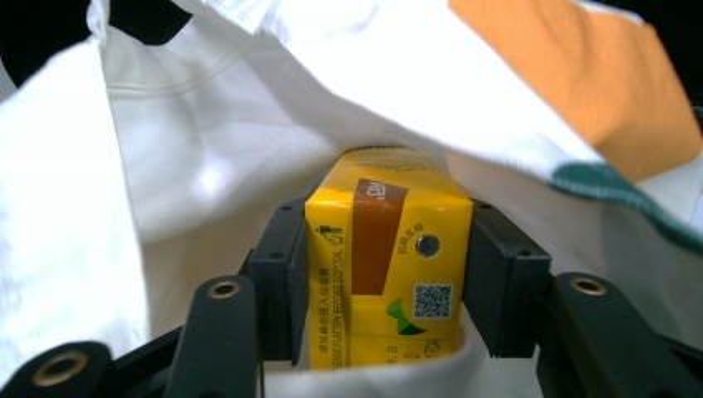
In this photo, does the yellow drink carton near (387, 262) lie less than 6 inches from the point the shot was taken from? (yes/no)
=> yes
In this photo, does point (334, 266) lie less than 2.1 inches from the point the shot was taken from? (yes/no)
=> no
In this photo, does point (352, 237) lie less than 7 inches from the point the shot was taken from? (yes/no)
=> yes
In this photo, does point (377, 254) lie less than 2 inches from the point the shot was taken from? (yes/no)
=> no
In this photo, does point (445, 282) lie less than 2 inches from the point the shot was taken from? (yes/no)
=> no
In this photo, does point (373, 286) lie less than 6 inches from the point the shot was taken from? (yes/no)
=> yes
